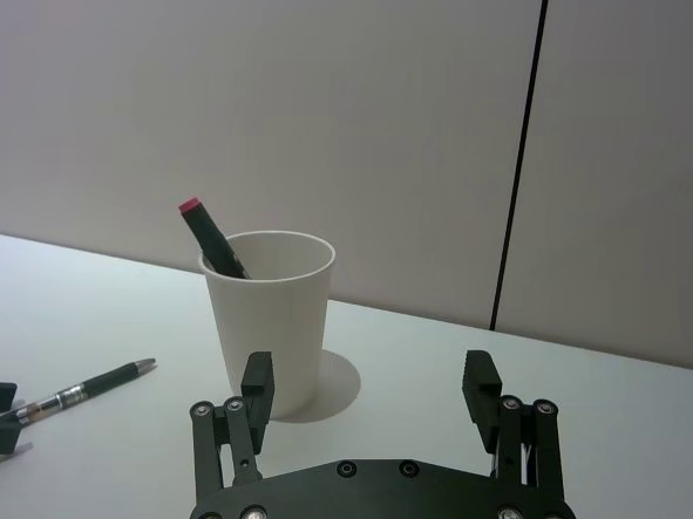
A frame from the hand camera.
- Determine whether the surface at (593, 257) is located at a distance greater than 200 millimeters from the camera. Return JSON.
- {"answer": true}
- What's the distance from my viewpoint to the surface at (350, 199) (mm)? Return JSON.
- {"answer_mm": 448}
- What's the depth to the surface at (437, 335) (mm)? Return JSON.
- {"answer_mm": 431}
- What's the z-distance of the surface at (443, 128) from the camera (mm)? Return JSON.
- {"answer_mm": 392}
- How far is the surface at (251, 107) from where the picture was taken (mm)? Return JSON.
- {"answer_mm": 447}
